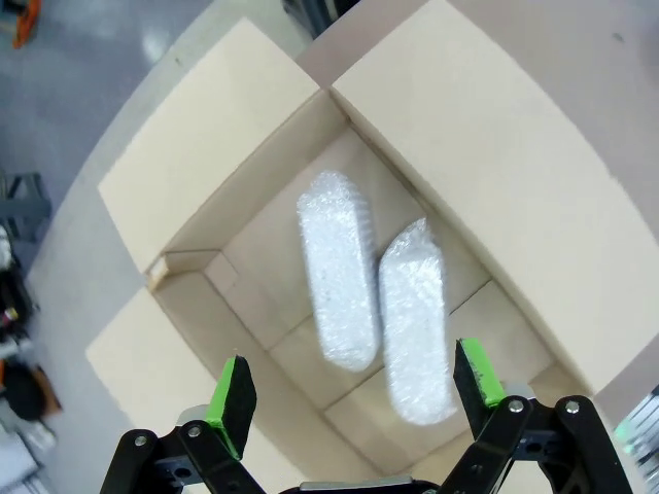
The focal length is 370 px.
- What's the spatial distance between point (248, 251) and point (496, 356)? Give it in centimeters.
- approx. 29.5 centimetres
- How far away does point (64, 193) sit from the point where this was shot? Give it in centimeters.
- approx. 163.1 centimetres
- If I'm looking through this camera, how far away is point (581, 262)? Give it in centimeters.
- approx. 23.9 centimetres
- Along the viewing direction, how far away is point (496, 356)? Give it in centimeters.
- approx. 35.5 centimetres
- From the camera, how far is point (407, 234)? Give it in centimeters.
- approx. 30.6 centimetres
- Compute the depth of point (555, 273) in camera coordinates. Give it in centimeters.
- approx. 24.6 centimetres
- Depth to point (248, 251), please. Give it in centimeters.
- approx. 41.4 centimetres
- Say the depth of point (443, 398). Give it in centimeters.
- approx. 29.8 centimetres
